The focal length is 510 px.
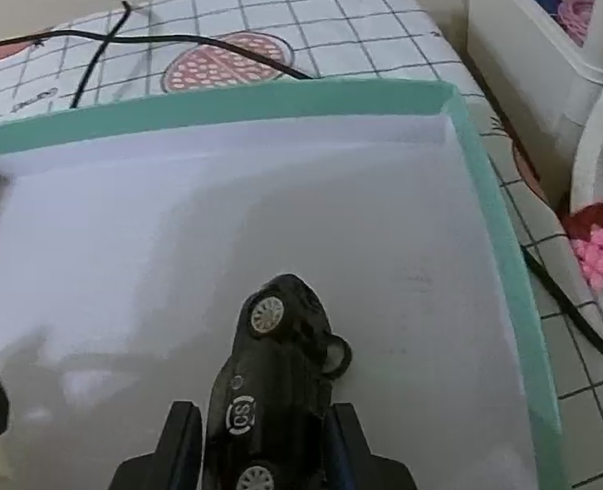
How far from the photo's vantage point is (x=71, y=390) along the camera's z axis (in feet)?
0.489

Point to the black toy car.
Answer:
(273,412)

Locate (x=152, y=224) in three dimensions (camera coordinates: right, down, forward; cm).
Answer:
(-5.5, -0.8, 18.5)

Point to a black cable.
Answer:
[162,39]

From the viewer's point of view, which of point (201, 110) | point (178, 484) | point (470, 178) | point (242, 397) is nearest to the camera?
point (178, 484)

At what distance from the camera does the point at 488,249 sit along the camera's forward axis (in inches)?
6.26

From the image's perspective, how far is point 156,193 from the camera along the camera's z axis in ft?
0.637

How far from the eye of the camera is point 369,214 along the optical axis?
0.182m

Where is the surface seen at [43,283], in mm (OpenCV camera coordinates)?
(-96, 13, 174)

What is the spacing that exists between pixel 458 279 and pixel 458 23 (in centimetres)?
34.3

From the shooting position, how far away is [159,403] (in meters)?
0.146

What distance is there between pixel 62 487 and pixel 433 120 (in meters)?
0.185

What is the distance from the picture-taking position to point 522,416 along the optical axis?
0.425ft

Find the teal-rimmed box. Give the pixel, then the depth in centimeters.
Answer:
(198,109), 19.5 centimeters

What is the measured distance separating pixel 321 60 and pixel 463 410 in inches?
7.38

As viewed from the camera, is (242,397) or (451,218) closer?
(242,397)

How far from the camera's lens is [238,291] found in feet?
0.548

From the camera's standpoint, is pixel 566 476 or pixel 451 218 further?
pixel 451 218

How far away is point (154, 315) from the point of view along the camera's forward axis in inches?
6.44

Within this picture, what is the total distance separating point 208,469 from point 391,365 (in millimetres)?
65
